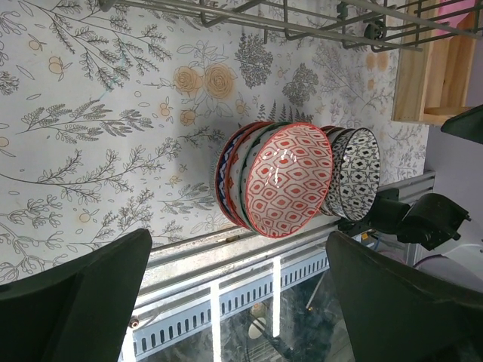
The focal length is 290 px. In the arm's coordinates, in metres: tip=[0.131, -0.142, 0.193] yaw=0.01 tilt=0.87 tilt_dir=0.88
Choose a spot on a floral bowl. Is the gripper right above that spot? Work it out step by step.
Floral bowl: pixel (289, 173)
Going straight down, the gripper lands at: (125, 166)
Error right in the image ≈ 0.163 m
Error up in the image ≈ -0.016 m
Image right, in the arm's axes = (cos(yaw), sin(yaw)) = (cos(0.01), sin(0.01)) = (1.000, 0.010)
Image up, in the arm's axes = (-sin(yaw), cos(yaw)) = (-0.010, 1.000)
Move = error right × image right + error up × image up = 0.163 × (1.000, 0.010) + (-0.016) × (-0.010, 1.000) = (0.163, -0.014) m
Target = tip + move = (0.131, -0.142) + (0.163, -0.014) = (0.294, -0.156) m
Distance to move = √(0.163² + (-0.014)²) = 0.164 m
Lined up (within 0.02 m)? 0.164 ≥ 0.02, so no
